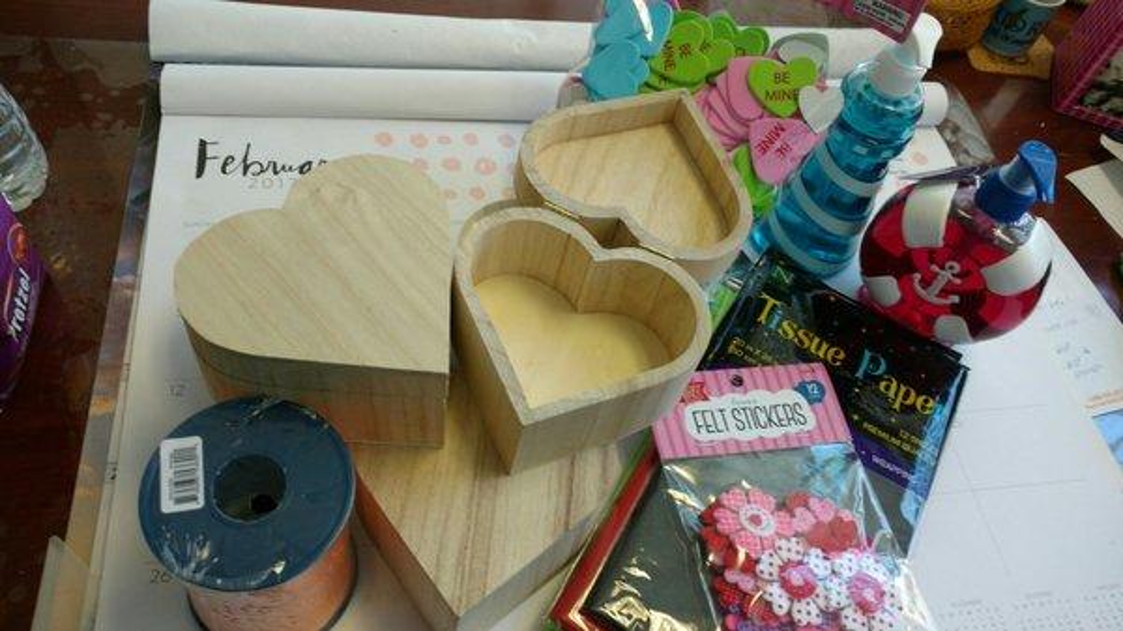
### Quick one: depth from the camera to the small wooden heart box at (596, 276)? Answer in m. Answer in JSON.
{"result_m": 0.612}

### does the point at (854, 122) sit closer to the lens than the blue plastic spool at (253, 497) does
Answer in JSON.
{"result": false}

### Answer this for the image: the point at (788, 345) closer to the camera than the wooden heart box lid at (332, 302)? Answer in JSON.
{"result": false}

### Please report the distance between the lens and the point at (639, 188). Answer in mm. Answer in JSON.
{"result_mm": 670}

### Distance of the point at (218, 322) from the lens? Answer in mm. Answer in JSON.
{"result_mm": 535}

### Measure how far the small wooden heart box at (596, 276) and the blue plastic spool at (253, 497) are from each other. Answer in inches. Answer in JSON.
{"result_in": 7.9}

